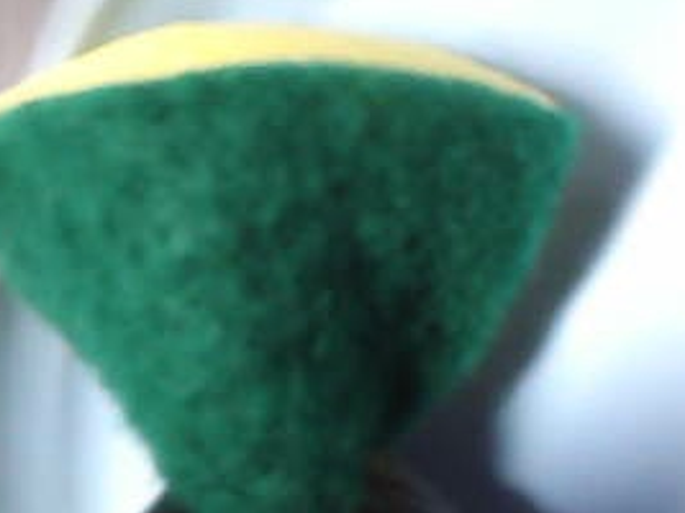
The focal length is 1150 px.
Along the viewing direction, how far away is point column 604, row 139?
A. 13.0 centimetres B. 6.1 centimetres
A
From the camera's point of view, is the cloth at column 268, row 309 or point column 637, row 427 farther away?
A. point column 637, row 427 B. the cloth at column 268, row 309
A
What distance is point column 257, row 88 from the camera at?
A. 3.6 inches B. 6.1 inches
A
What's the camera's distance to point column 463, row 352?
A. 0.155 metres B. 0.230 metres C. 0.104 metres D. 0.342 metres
C
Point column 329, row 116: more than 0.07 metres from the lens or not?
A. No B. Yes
B
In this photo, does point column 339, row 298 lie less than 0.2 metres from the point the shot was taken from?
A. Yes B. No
A
